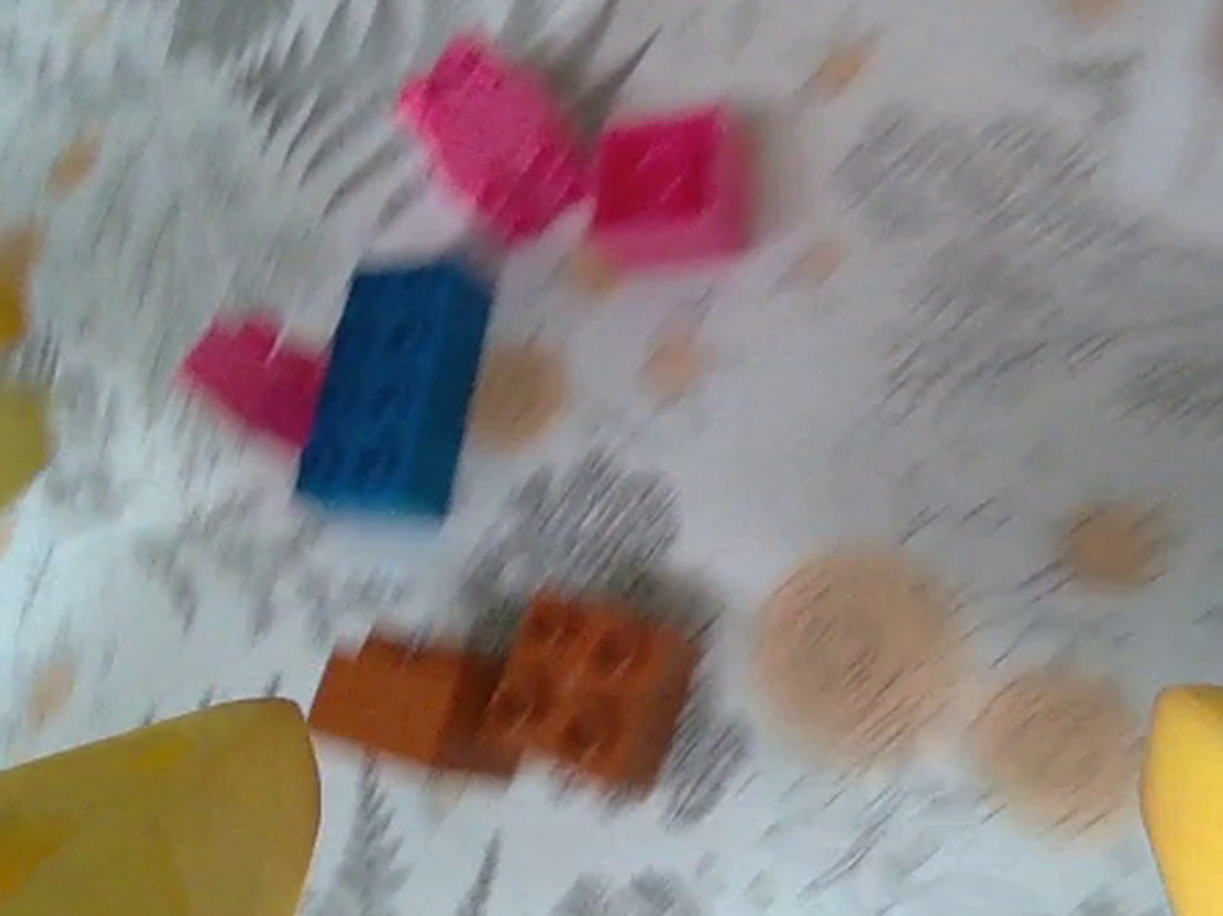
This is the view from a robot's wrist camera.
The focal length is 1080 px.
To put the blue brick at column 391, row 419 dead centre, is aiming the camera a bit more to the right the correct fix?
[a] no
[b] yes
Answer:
a
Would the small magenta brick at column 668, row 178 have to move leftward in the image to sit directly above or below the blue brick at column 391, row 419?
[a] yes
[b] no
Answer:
a
